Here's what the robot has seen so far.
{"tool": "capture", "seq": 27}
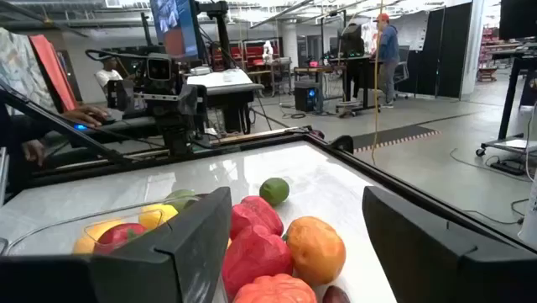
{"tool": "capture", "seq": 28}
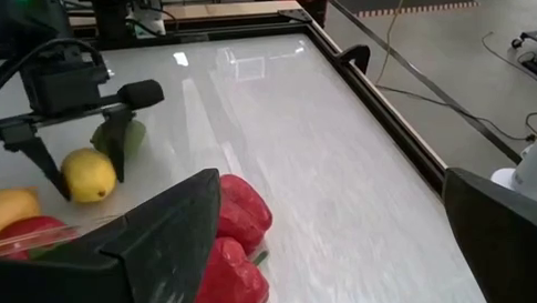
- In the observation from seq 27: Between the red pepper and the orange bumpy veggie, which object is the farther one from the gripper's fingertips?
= red pepper
